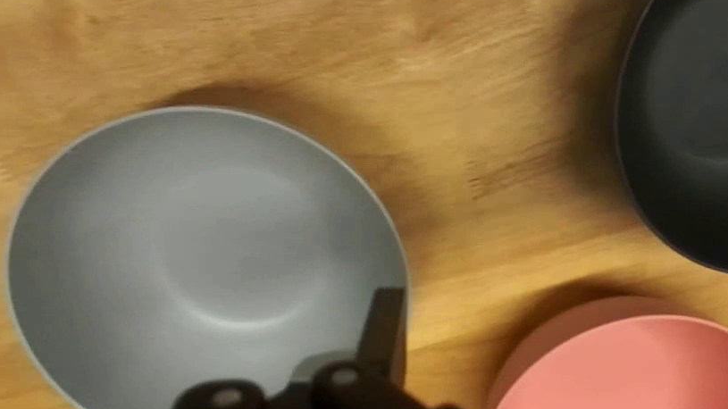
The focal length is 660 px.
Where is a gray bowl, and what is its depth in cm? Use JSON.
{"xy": [203, 248], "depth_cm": 34.3}
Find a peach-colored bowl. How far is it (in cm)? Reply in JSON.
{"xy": [628, 382], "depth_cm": 41.0}
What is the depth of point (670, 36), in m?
0.327
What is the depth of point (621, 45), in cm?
28.6
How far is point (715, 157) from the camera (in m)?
0.354
